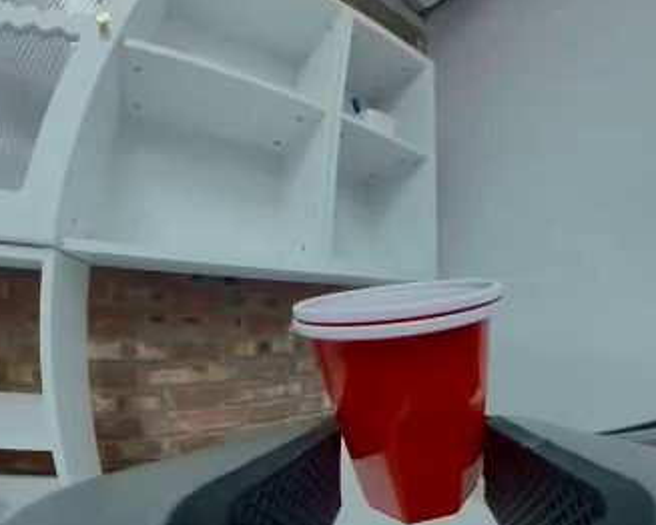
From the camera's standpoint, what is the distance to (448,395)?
80 mm

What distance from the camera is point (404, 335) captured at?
2.96 inches

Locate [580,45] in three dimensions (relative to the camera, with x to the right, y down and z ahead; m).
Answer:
(0.739, -0.729, 0.626)

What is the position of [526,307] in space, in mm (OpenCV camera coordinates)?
(569, 131, 744)

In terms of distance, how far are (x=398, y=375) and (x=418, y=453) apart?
0.100 ft

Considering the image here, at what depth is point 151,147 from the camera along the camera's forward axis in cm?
64.5

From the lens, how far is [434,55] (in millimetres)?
1211

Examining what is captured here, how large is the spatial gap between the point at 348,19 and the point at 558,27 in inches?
29.56

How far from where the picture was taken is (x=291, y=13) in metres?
0.657

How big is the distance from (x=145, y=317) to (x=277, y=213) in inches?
15.31

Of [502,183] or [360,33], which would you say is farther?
[502,183]

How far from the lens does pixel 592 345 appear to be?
22.15 inches

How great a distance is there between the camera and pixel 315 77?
2.251ft

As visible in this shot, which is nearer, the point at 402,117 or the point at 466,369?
the point at 466,369

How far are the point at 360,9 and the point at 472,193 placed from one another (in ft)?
3.107

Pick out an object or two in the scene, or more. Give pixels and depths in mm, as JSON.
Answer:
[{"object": "cup", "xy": [408, 393], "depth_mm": 80}]

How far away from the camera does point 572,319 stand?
620 mm

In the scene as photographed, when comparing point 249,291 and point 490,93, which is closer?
point 249,291
